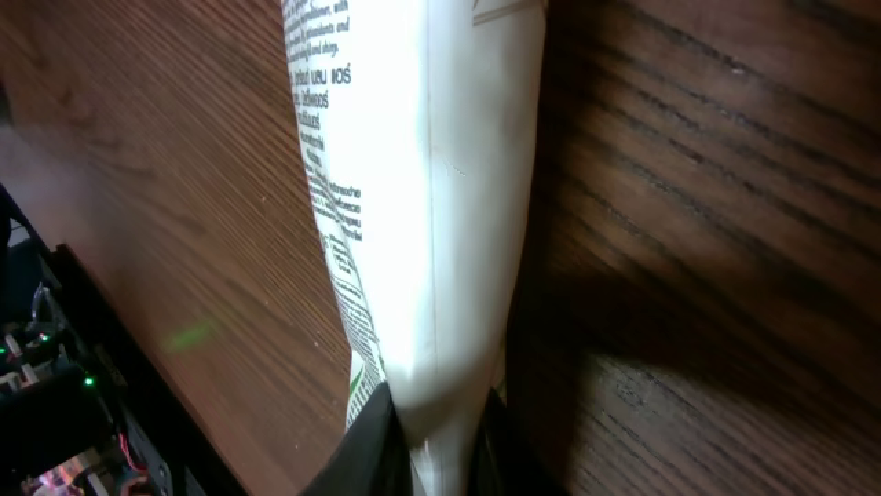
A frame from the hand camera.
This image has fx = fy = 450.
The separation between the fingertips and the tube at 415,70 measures 6.8 centimeters.
